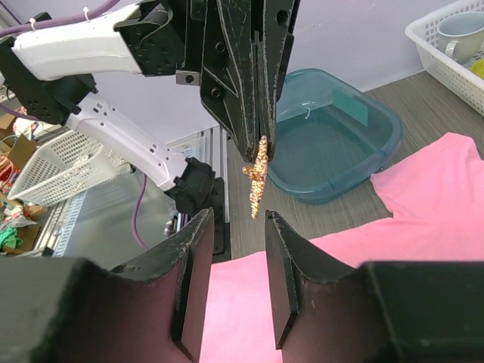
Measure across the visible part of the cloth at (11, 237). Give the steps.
Physical span ≈ 13.7 cm
Edge pixels: (11, 228), (11, 247)
Span in pixels = 247 - 228 = 19 px
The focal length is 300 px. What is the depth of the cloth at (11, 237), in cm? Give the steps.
Depth = focal length * physical span / span in pixels = 300 * 13.7 / 19 = 216.3 cm
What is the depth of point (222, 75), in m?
0.196
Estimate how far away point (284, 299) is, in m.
0.074
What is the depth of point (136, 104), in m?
0.790
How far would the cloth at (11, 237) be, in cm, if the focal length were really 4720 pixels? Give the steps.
Depth = focal length * physical span / span in pixels = 4720 * 13.7 / 19 = 3403.4 cm
